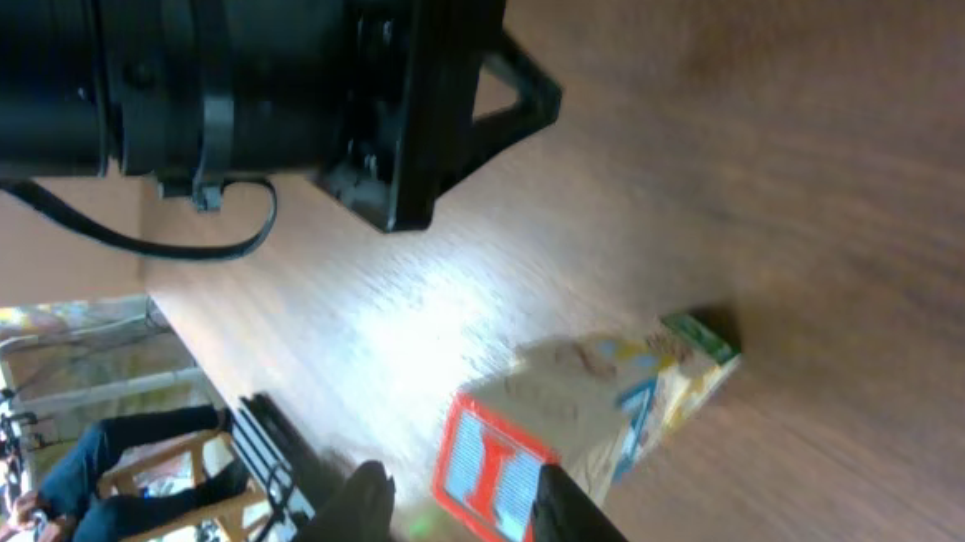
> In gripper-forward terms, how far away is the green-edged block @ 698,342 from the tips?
Something like 0.112 metres.
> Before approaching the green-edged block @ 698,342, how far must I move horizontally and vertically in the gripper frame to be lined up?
Shift 0.094 metres to the right and 0.034 metres down.
